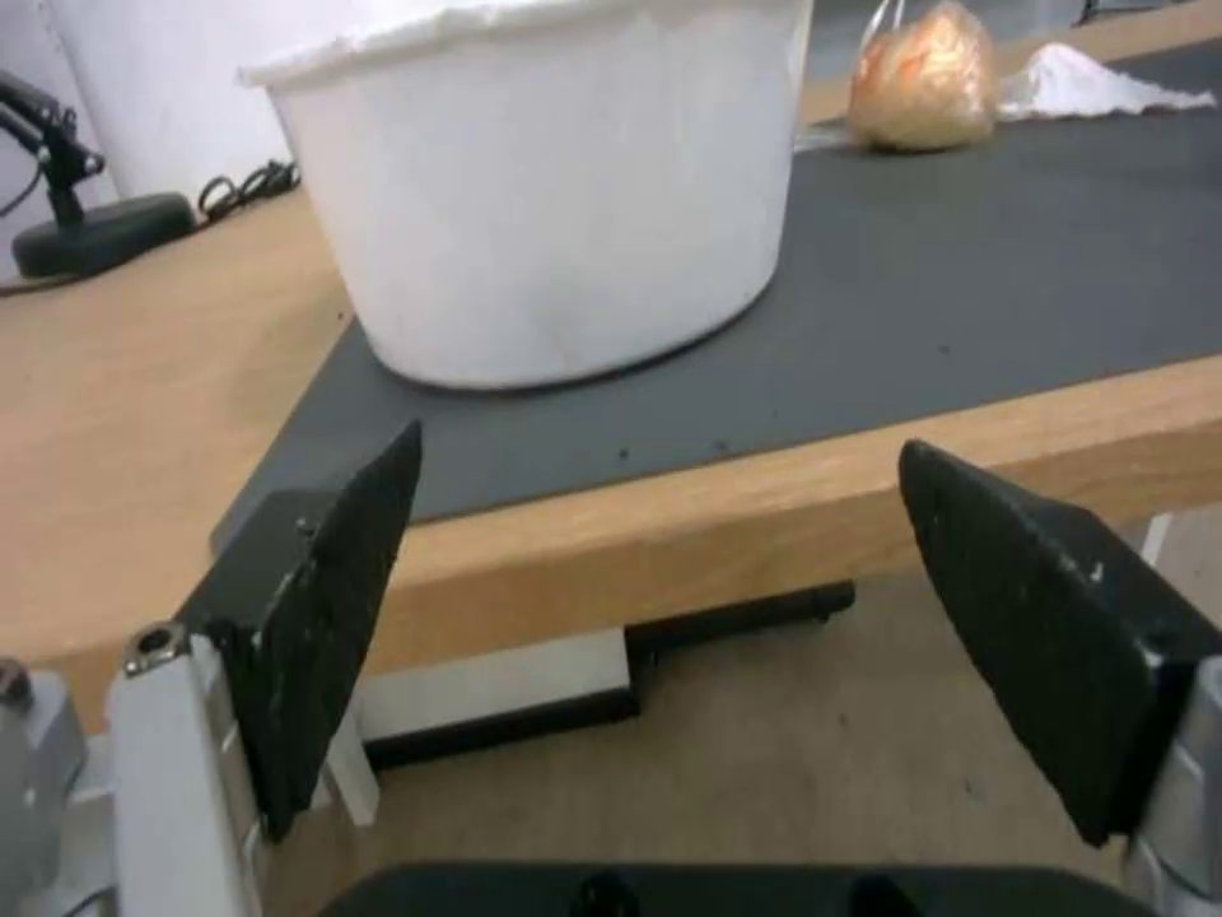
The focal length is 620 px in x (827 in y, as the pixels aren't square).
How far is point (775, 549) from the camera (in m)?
0.174
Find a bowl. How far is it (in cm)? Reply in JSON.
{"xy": [535, 191], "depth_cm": 18.5}
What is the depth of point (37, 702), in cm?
7.2
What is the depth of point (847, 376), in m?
0.202
